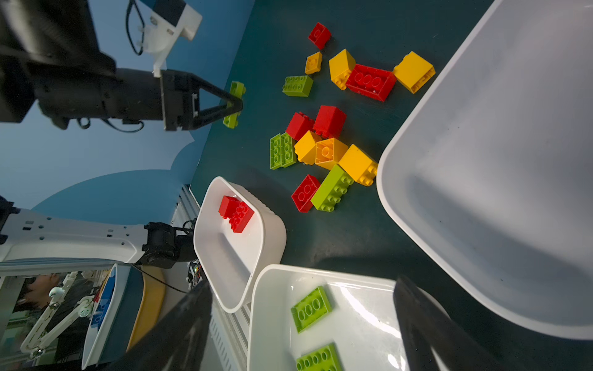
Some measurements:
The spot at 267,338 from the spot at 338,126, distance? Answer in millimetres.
305
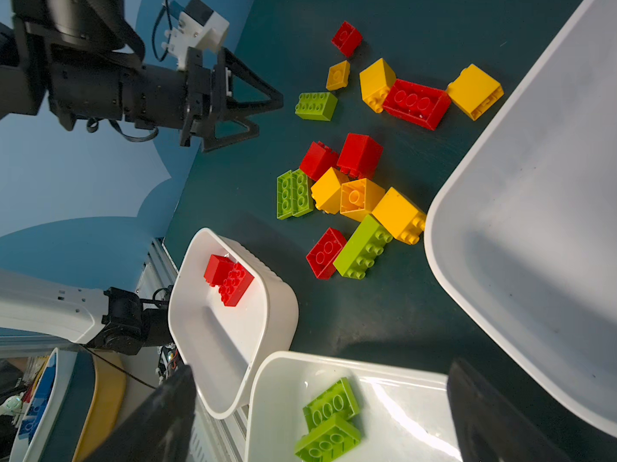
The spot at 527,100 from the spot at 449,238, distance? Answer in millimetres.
101
